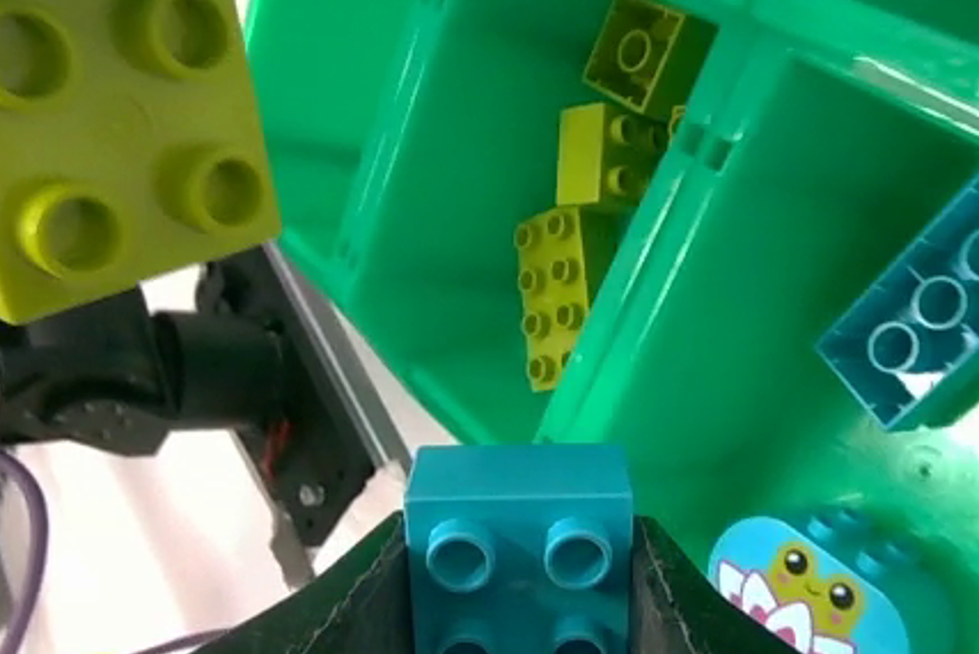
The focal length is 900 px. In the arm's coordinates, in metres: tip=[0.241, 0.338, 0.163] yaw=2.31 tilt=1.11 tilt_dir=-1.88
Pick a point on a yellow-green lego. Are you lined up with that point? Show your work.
Yellow-green lego: pixel (63, 95)
Where the gripper would land if it went straight down: (908, 492)
Offset right in the image ≈ 0.023 m, ignoring height (the point only appears left of the landing spot because of the viewpoint)
Offset up in the image ≈ 0.047 m
Image right, in the arm's axes = (cos(yaw), sin(yaw)) = (cos(2.31), sin(2.31)) = (-0.674, 0.739)
Image up, in the arm's axes = (-sin(yaw), cos(yaw)) = (-0.739, -0.674)
Move = offset right × image right + offset up × image up = 0.023 × (-0.674, 0.739) + 0.047 × (-0.739, -0.674) = (-0.050, -0.015) m
New position = tip + move = (0.241, 0.338) + (-0.050, -0.015) = (0.191, 0.323) m
Length of the move = √((-0.050)² + (-0.015)²) = 0.052 m
Lined up (within 0.02 m)? 0.052 ≥ 0.02, so no
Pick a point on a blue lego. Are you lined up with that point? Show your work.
Blue lego: pixel (521, 531)
Where the gripper would land if it went straight down: (908, 492)
Offset right in the image ≈ 0.018 m, ignoring height (the point only appears left of the landing spot because of the viewpoint)
Offset up in the image ≈ 0.003 m
Image right, in the arm's axes = (cos(yaw), sin(yaw)) = (cos(2.31), sin(2.31)) = (-0.674, 0.739)
Image up, in the arm's axes = (-sin(yaw), cos(yaw)) = (-0.739, -0.674)
Move = offset right × image right + offset up × image up = 0.018 × (-0.674, 0.739) + 0.003 × (-0.739, -0.674) = (-0.014, 0.011) m
New position = tip + move = (0.241, 0.338) + (-0.014, 0.011) = (0.227, 0.349) m
Length of the move = √((-0.014)² + 0.011²) = 0.018 m
Lined up (within 0.02 m)? 0.018 < 0.02, so yes
